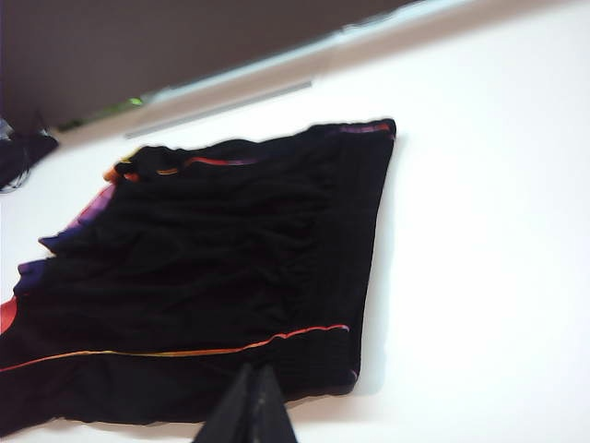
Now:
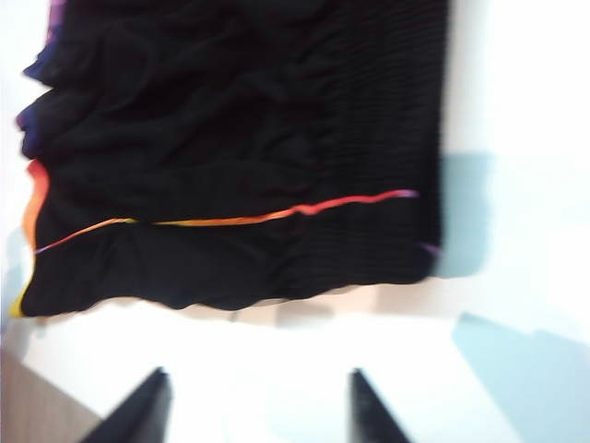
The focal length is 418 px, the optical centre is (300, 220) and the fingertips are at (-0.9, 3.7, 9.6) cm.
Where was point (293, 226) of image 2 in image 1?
[267, 350]
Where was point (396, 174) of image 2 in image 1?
[342, 318]
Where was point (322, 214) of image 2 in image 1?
[293, 338]
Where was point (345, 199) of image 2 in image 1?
[310, 328]
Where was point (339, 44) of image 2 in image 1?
[315, 262]
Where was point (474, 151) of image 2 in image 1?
[382, 327]
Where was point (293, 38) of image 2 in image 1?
[289, 255]
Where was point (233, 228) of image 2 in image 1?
[211, 357]
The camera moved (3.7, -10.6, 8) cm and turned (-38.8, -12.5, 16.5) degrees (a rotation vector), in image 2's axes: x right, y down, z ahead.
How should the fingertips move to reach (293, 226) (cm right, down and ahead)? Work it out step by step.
Match in image 1: (267, 350)
Lens distortion: small
With the camera's turn undone = (267, 350) rotated by (38.8, 12.5, -16.5) degrees = (358, 48)
Disparity in y = 48 - 226 = -178 px
Pixels from centre = 48 - 220 = -172 px
Depth = (focal length * move down - pixels from centre * move ahead) / disparity = (418 * (-10.6) - (-172) * 8) / (-178) = (-4430.8 - (-1376)) / (-178) = -3054.8 / (-178) = 17.2 cm
Right of the camera = (x - centre x) * depth / focal length = (293 - 300) * 17.2 / 418 = -0.3 cm
Down from the camera = (y - centre y) * depth / focal length = (226 - 220) * 17.2 / 418 = 0.2 cm
From the fingertips = (right, down, depth) - fingertips = (-0.3, 0.2, 17.2) - (-0.9, 3.7, 9.6) = (0.6, -3.5, 7.6) cm
Would closing now pinch that exact spot? no
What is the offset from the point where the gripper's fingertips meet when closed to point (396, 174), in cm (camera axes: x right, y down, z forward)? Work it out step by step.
Match in image 1: (342, 318)
Lens distortion: small
With the camera's turn undone = (342, 318) rotated by (38.8, 12.5, -16.5) degrees = (433, -15)
Disparity in y = -15 - 174 = -189 px
Pixels from centre = -15 - 220 = -235 px
Depth = (focal length * move down - pixels from centre * move ahead) / disparity = (418 * (-10.6) - (-235) * 8) / (-189) = (-4430.8 - (-1880)) / (-189) = -2550.8 / (-189) = 13.5 cm
Right of the camera = (x - centre x) * depth / focal length = (396 - 300) * 13.5 / 418 = 3.1 cm
Down from the camera = (y - centre y) * depth / focal length = (174 - 220) * 13.5 / 418 = -1.5 cm
From the fingertips = (right, down, depth) - fingertips = (3.1, -1.5, 13.5) - (-0.9, 3.7, 9.6) = (4.0, -5.2, 3.9) cm
Would closing now pinch that exact spot? no
